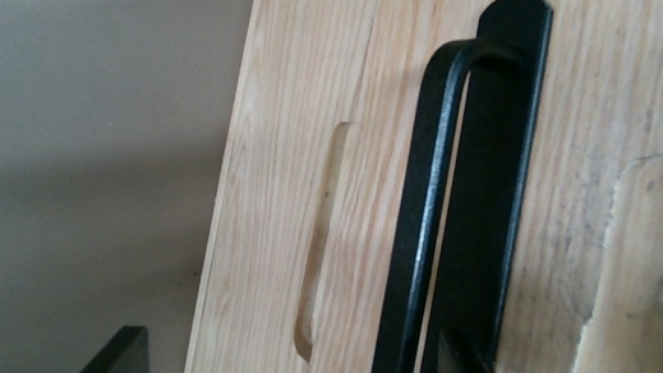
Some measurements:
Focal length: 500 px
side-to-side offset of the handle at (x=426, y=224) from fingertips
A) right: 42 millimetres
B) left: 42 millimetres
A) right: 42 millimetres

gripper cam: up or down to line up with the handle at (x=426, y=224)?
A) down
B) up
B) up

